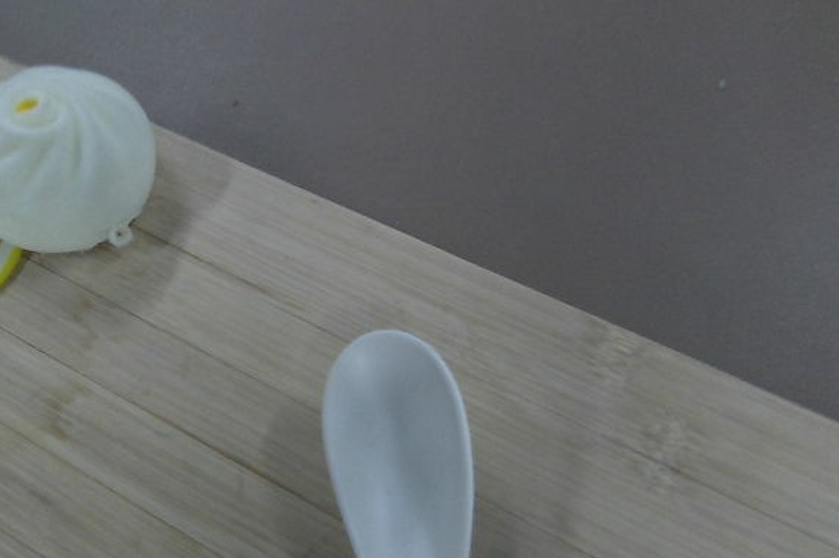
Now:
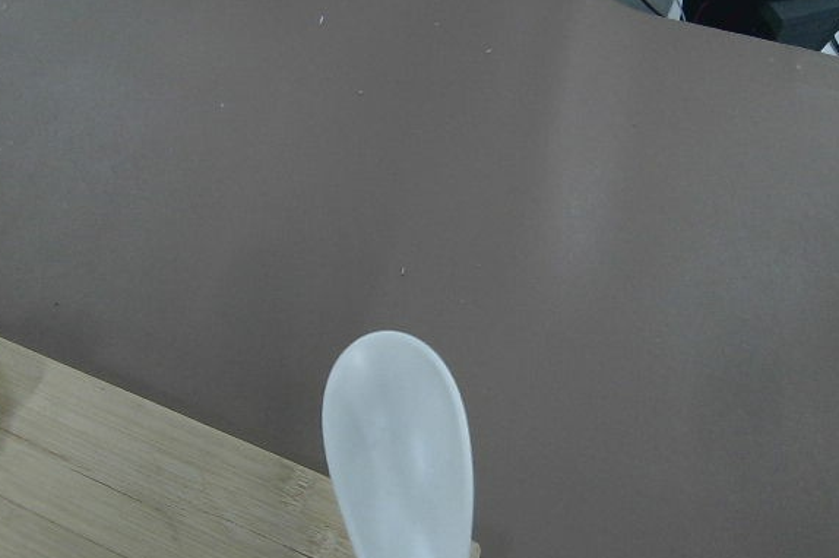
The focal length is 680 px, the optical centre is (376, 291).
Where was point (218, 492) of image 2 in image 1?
[494, 353]
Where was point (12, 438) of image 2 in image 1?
[188, 260]
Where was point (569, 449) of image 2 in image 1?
out of view
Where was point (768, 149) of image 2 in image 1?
out of view
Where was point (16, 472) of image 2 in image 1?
[195, 304]
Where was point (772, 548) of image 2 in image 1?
out of view
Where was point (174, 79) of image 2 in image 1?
out of view
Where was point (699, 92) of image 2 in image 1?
out of view
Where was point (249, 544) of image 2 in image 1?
[548, 429]
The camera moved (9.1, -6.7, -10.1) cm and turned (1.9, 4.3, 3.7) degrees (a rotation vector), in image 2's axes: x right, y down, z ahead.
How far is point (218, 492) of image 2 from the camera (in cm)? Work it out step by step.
Same point in image 1: (494, 353)
Lens distortion: small
Without the rotation = (494, 353) rotated by (-1.9, -4.3, -3.7) degrees = (447, 369)
Parallax in x = 447 - 218 = 229 px
Pixels from centre = 447 - 376 = 71 px
Depth = (focal length * move right - pixels from centre * move ahead) / parallax = (680 * 9.1 - 71 * (-10.1)) / 229 = (6188 - (-717.1)) / 229 = 6905.1 / 229 = 30.2 cm
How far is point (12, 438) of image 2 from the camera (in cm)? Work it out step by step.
Same point in image 1: (188, 260)
Lens distortion: small
Without the rotation = (188, 260) rotated by (-1.9, -4.3, -3.7) degrees = (131, 296)
Parallax in y = 296 - 438 = -142 px
Pixels from centre = 296 - 291 = 5 px
Depth = (focal length * move down - pixels from centre * move ahead) / parallax = (680 * (-6.7) - 5 * (-10.1)) / (-142) = (-4556 - (-50.5)) / (-142) = -4505.5 / (-142) = 31.7 cm
